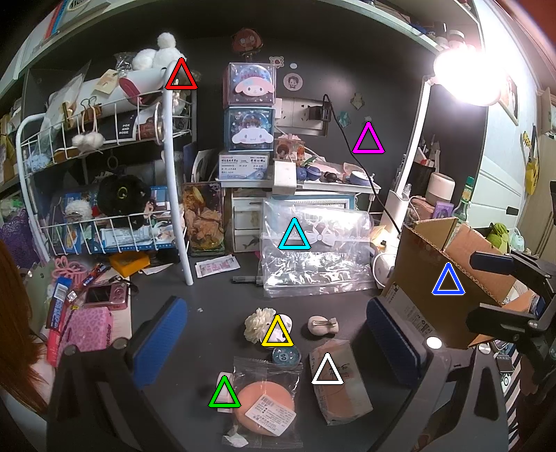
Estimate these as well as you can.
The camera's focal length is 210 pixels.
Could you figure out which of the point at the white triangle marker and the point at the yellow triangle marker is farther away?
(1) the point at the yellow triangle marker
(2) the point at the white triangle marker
(1)

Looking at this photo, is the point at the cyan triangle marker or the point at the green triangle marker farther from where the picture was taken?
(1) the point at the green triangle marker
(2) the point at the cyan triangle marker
(2)

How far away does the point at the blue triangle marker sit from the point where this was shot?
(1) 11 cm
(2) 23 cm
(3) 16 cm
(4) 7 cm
(3)

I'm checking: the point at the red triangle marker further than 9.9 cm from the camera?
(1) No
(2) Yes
(2)

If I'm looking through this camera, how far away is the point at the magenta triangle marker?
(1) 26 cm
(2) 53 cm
(2)

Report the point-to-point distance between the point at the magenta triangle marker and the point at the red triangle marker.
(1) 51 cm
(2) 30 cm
(1)

